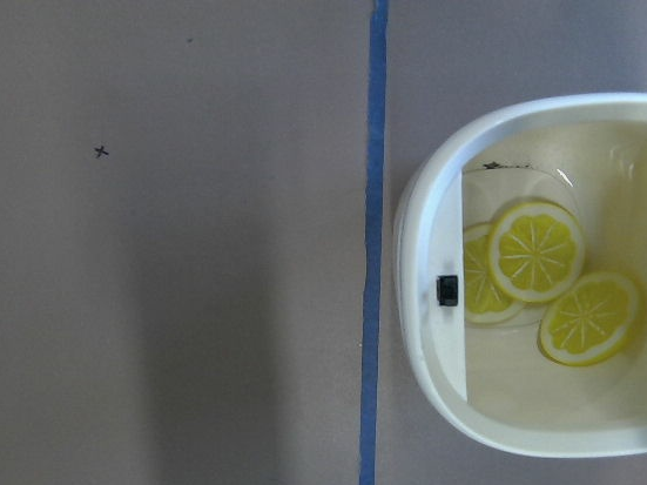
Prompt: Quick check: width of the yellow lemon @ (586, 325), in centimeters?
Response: That'd be about 5.9 cm.

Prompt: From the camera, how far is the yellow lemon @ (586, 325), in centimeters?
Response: Roughly 30.2 cm from the viewpoint.

